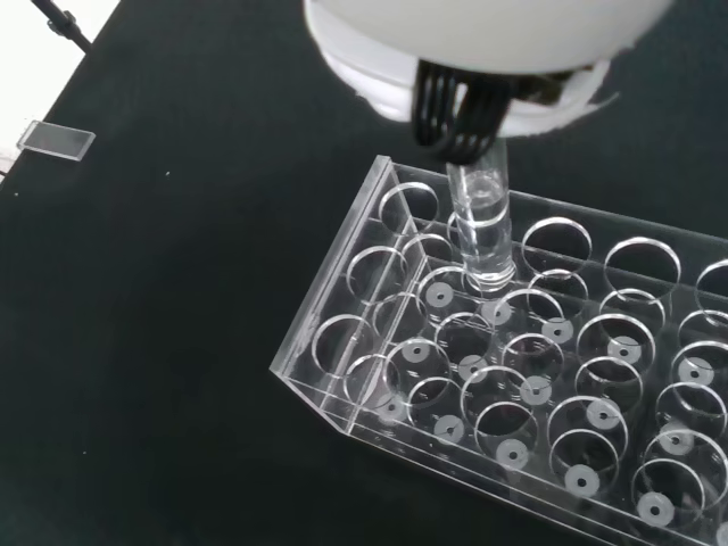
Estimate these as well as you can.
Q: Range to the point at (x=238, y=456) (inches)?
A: around 10.8 inches
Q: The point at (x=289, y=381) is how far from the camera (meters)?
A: around 0.213 meters
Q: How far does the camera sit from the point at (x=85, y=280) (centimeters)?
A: around 33.4 centimeters
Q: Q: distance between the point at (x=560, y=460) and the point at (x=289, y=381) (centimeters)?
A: around 9.9 centimeters
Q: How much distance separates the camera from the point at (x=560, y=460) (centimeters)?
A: around 23.9 centimeters
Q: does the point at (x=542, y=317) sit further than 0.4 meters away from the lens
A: no
